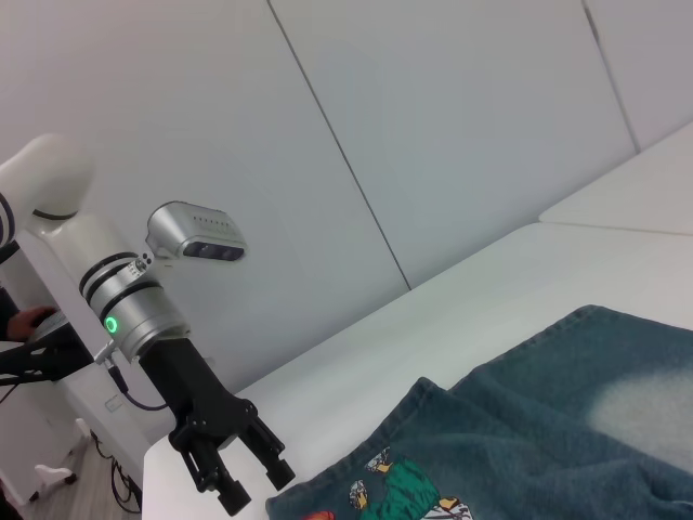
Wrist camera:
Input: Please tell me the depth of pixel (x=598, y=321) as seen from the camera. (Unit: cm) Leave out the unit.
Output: 56.3
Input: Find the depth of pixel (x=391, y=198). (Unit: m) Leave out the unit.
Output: 0.867
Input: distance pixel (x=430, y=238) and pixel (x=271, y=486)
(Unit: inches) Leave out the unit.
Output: 16.8
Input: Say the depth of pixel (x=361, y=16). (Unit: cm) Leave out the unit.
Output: 81.5
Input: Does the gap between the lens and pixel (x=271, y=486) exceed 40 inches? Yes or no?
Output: no
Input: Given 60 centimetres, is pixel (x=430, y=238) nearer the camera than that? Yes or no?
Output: no
